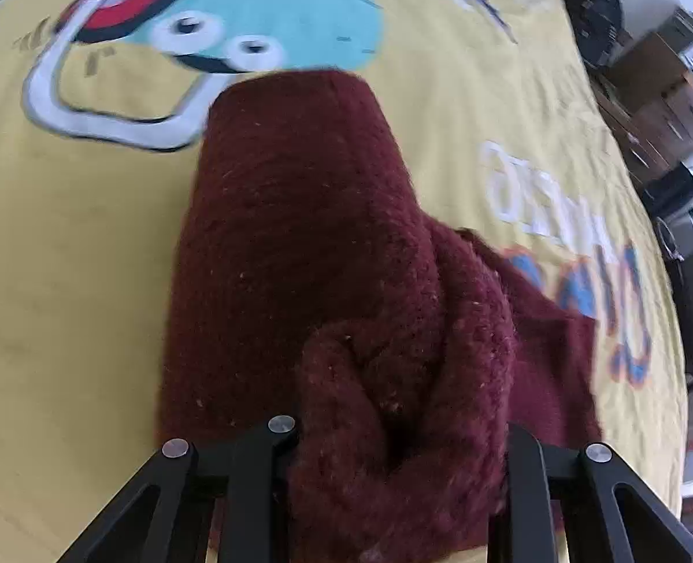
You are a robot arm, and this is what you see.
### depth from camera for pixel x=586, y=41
0.949 m

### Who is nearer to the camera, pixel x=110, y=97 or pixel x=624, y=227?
pixel x=110, y=97

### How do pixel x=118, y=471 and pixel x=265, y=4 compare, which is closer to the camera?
pixel x=118, y=471

